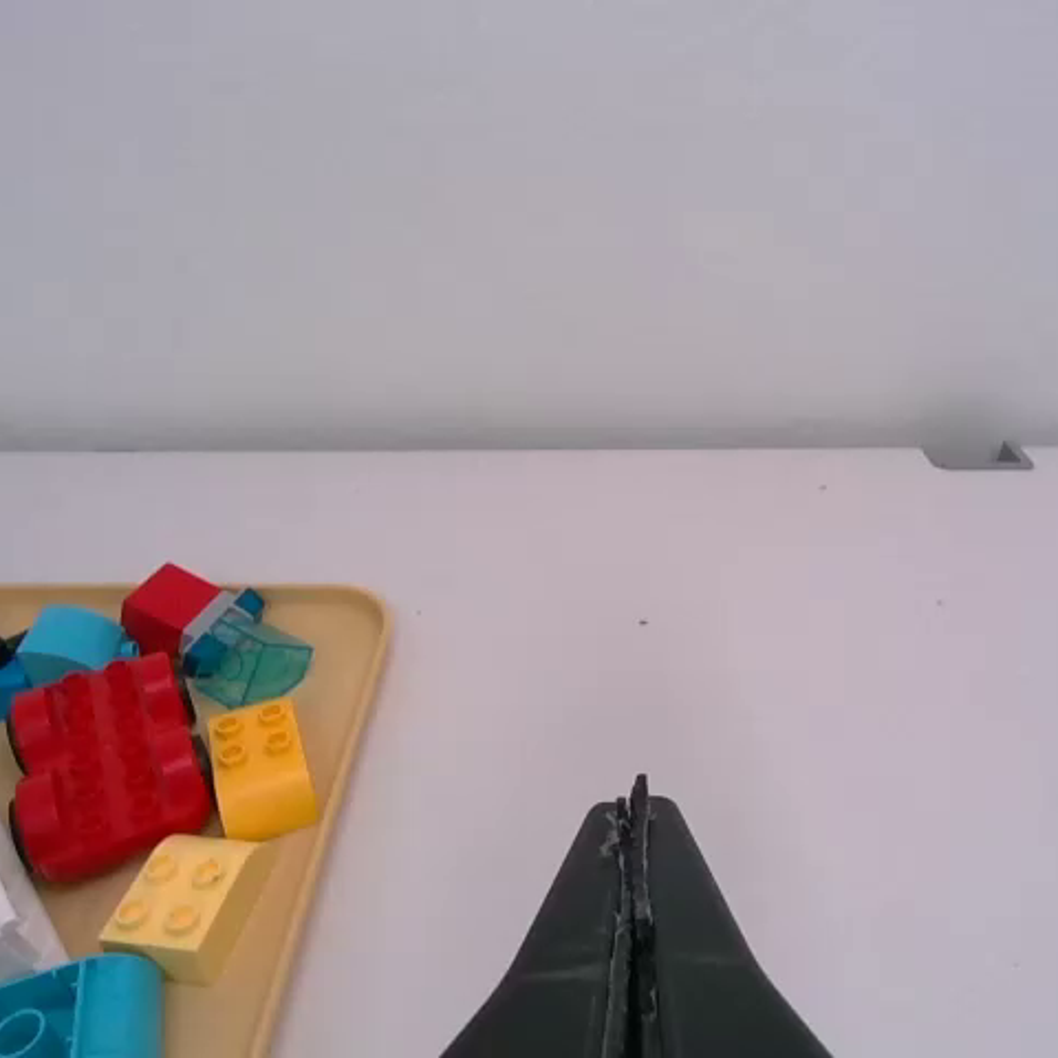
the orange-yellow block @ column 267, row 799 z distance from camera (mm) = 309
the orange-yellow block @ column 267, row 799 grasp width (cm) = 3.2
